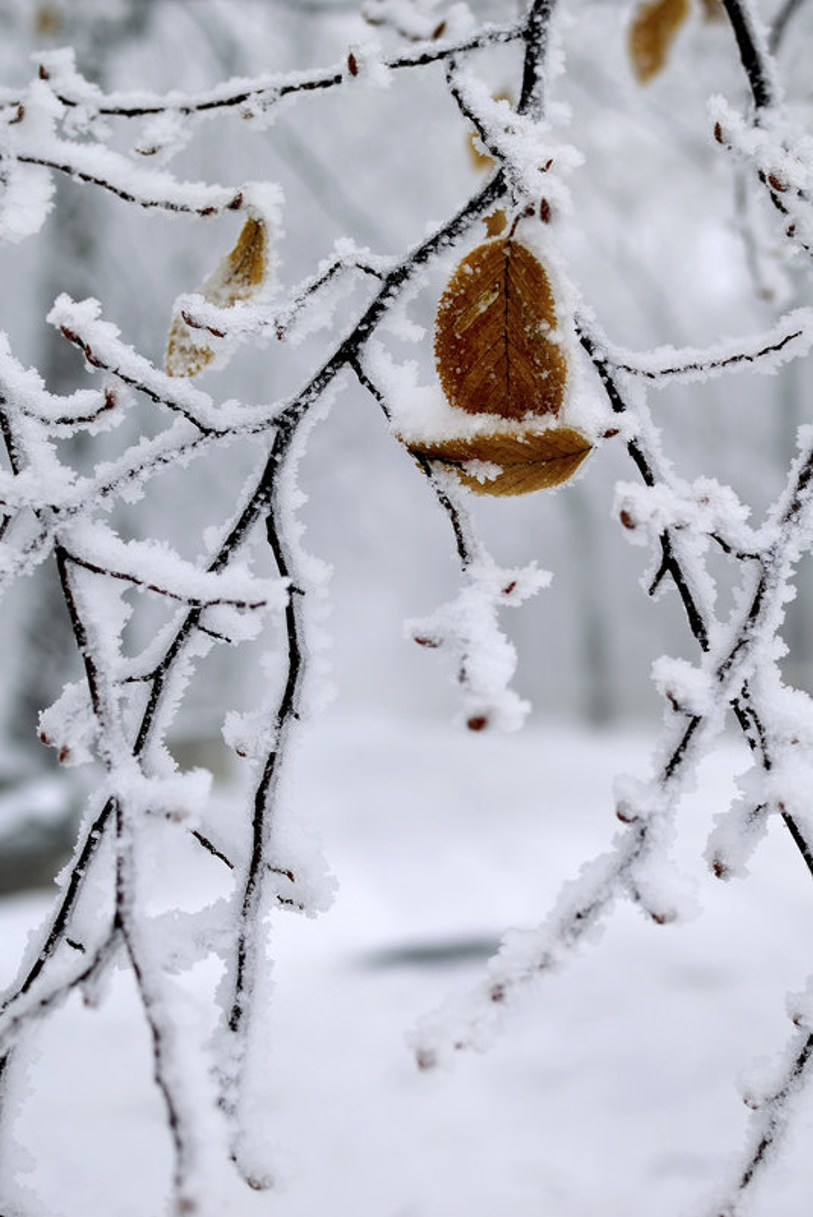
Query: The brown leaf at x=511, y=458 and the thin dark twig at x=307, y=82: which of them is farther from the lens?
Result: Looks like the thin dark twig.
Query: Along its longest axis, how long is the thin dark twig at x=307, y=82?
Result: Looks like 18.2 cm.
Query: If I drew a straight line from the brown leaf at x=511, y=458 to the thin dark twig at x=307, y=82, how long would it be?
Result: Straight line: 19.0 cm.
